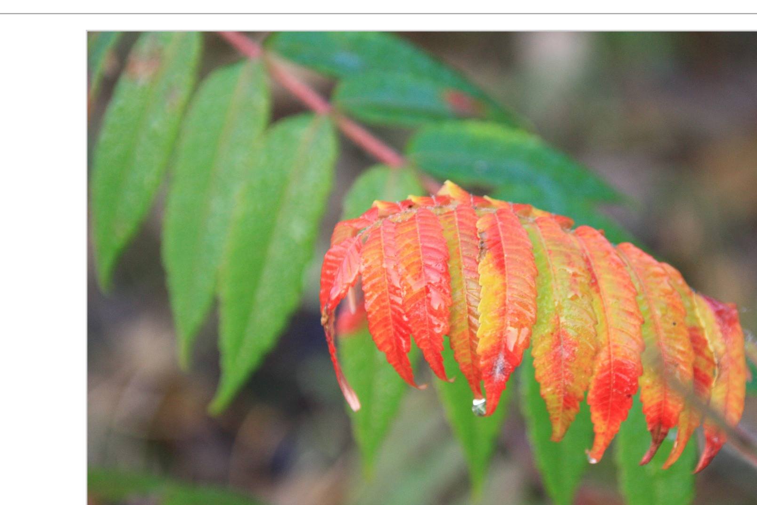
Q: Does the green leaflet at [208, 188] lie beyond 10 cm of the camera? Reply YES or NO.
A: YES.
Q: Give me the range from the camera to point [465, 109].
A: 34.6 cm.
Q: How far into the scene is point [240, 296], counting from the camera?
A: 30.8 cm.
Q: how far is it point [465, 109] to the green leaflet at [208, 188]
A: 9.0 cm.
